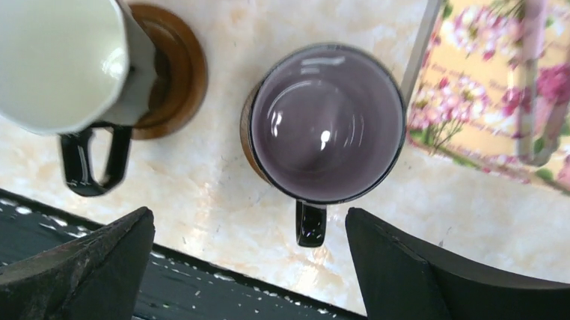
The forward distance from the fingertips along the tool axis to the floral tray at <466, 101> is 132 millimetres.
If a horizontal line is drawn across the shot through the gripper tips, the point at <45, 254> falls below it.
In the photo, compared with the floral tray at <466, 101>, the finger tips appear lower.
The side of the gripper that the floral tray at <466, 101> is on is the right.
